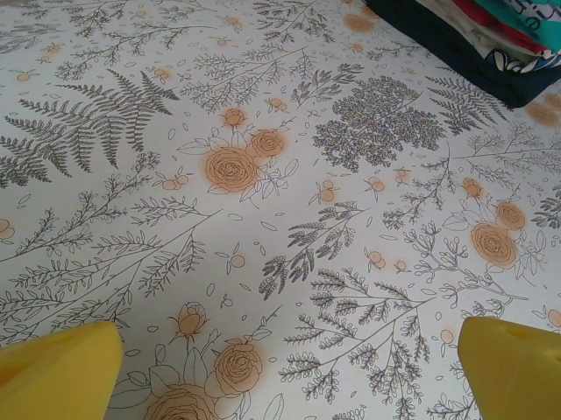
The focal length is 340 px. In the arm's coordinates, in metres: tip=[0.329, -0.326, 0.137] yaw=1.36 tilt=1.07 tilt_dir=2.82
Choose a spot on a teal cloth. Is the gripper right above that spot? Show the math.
Teal cloth: at (536, 17)
Spot straight below the gripper: (250, 390)
Offset right in the picture ≈ 0.252 m
Offset up in the picture ≈ 0.312 m
Picture right, in the arm's axes = (cos(yaw), sin(yaw)) = (cos(1.36), sin(1.36)) = (0.209, 0.978)
Picture up, in the arm's axes = (-sin(yaw), cos(yaw)) = (-0.978, 0.209)
Move = offset right × picture right + offset up × picture up = 0.252 × (0.209, 0.978) + 0.312 × (-0.978, 0.209) = (-0.252, 0.312) m
New position = tip + move = (0.329, -0.326) + (-0.252, 0.312) = (0.077, -0.014) m
Length of the move = √((-0.252)² + 0.312²) = 0.401 m
Lined up (within 0.02 m)? 0.401 ≥ 0.02, so no
